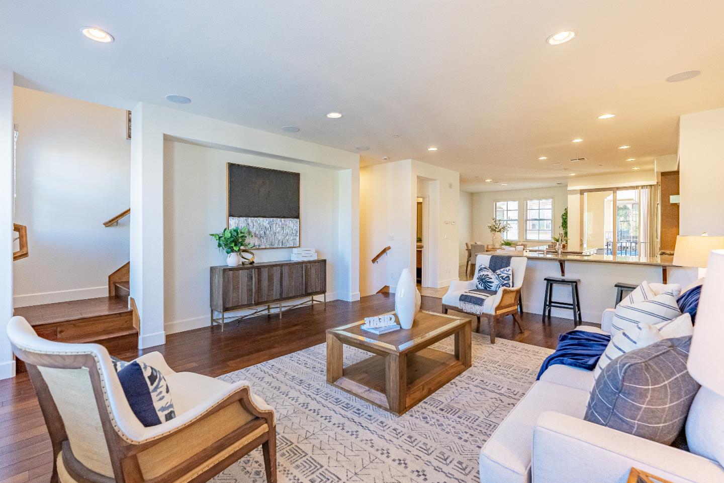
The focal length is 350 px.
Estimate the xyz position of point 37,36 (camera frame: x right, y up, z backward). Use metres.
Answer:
(-2.31, 1.47, -2.46)

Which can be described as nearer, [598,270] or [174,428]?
[174,428]

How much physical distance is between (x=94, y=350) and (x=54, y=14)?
94.9 inches

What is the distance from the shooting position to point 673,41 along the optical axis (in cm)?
250

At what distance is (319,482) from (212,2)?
2.76m

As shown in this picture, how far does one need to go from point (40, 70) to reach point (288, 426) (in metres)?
3.63

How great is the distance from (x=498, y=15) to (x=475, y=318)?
3.83 metres

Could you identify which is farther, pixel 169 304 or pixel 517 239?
pixel 517 239

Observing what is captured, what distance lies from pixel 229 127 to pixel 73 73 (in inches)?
65.4

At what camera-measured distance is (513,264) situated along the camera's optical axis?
173 inches

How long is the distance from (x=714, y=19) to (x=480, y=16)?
1529 mm

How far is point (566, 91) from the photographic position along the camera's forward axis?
134 inches

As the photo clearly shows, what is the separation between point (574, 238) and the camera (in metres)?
9.40

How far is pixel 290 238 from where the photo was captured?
18.3 ft

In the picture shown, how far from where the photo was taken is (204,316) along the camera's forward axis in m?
4.67

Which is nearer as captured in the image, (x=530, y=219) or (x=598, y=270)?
(x=598, y=270)

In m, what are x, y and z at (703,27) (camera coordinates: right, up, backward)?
(2.31, 1.44, -2.33)

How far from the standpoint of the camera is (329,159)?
5781 millimetres

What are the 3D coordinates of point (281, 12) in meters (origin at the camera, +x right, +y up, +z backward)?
(-0.51, 1.45, -2.18)

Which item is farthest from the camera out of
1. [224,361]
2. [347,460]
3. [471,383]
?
[224,361]

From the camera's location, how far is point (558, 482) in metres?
1.12

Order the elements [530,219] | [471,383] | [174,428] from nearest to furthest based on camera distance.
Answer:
[174,428] < [471,383] < [530,219]

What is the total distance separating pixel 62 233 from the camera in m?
4.40
